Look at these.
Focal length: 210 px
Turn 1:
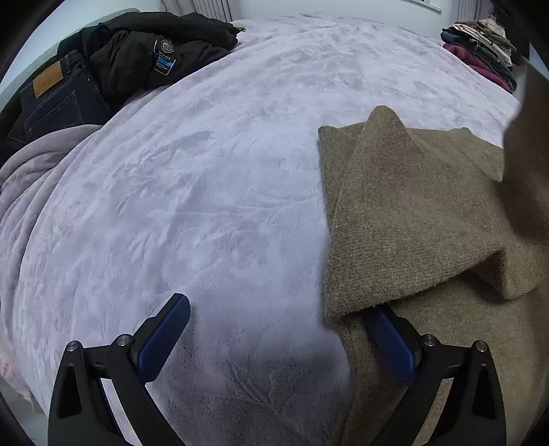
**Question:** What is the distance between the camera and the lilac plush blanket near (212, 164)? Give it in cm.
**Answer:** About 17.2 cm

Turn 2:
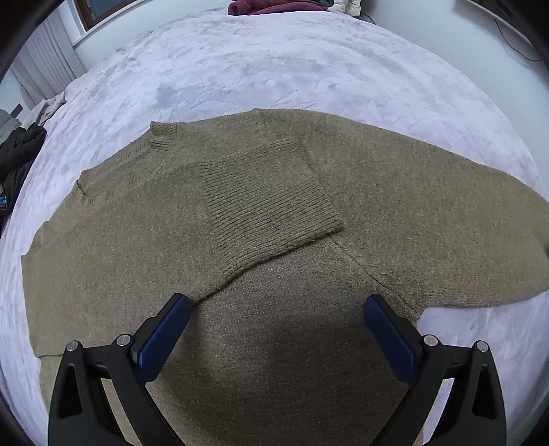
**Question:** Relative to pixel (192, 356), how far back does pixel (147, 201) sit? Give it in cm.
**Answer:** About 4.5 cm

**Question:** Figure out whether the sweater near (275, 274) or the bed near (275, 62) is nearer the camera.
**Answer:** The sweater

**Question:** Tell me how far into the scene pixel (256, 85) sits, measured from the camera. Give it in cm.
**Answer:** About 18.4 cm

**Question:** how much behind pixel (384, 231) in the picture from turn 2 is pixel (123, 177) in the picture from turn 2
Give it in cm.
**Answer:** About 3.9 cm

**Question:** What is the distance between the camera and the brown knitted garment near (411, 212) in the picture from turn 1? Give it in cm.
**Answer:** About 12.2 cm

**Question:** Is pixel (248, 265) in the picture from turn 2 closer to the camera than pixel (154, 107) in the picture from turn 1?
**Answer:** Yes

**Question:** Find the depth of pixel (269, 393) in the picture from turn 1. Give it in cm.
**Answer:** About 9.0 cm

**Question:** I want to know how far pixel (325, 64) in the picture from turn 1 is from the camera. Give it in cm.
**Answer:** About 25.0 cm

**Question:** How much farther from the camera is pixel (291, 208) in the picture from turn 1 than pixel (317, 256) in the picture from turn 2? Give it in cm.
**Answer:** 2.0 cm

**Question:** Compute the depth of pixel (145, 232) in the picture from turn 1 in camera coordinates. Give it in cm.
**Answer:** About 15.0 cm

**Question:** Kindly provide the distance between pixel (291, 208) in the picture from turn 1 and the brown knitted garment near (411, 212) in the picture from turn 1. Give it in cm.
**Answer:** About 8.4 cm

